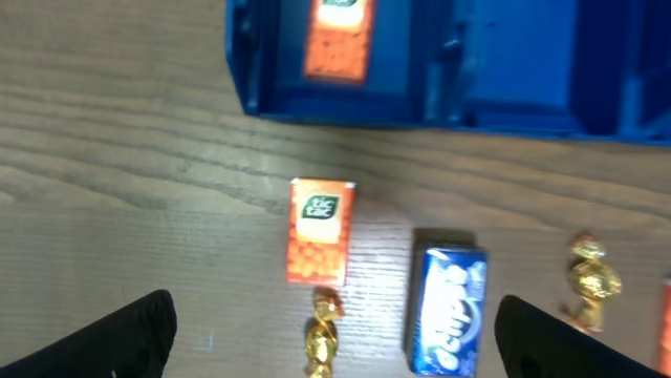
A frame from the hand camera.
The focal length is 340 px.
Teleop here, how wide is the orange box at column 322, row 197 so I can set the jaws?

roughly 36mm

depth of the orange box at column 322, row 197

202mm.

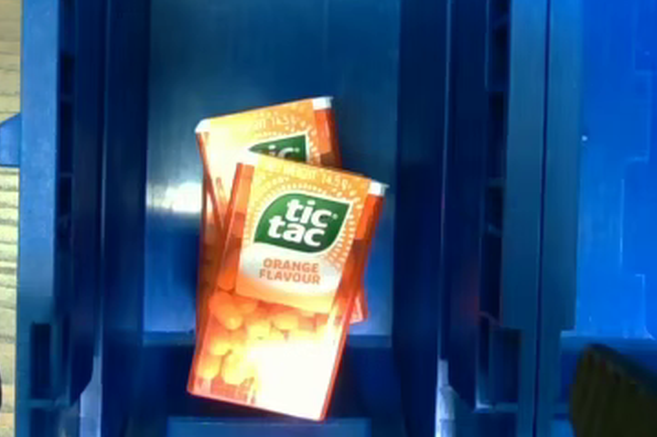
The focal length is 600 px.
Teleop here, how wide is the orange plastic mint box at column 306, row 209 so I can set the jaws?

roughly 33mm

depth of the orange plastic mint box at column 306, row 209

142mm.

